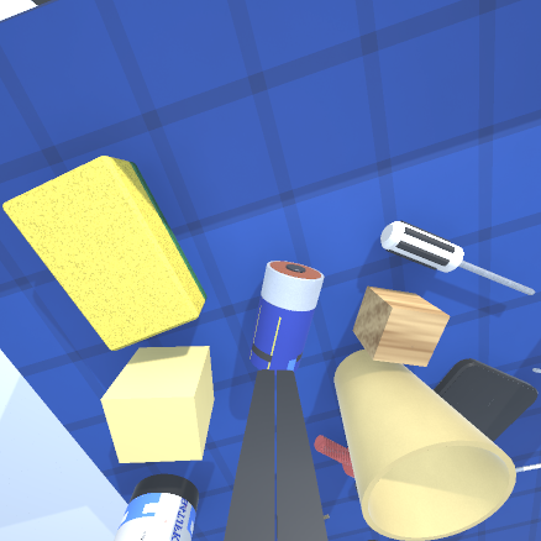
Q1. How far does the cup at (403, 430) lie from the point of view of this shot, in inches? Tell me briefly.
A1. Estimated at 4.4 inches.

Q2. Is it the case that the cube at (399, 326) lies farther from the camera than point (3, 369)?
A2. no

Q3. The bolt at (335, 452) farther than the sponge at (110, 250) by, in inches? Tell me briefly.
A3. 2.5 inches more distance.

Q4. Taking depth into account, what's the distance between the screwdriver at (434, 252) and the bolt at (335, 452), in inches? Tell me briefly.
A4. I get 6.5 inches.

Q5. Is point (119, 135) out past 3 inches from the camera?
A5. yes

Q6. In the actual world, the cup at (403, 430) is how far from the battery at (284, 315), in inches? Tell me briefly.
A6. Somewhere around 3.0 inches.

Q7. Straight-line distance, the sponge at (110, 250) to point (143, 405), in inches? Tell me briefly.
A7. It's about 3.2 inches.

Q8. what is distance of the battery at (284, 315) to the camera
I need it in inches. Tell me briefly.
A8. About 5.4 inches from the camera.

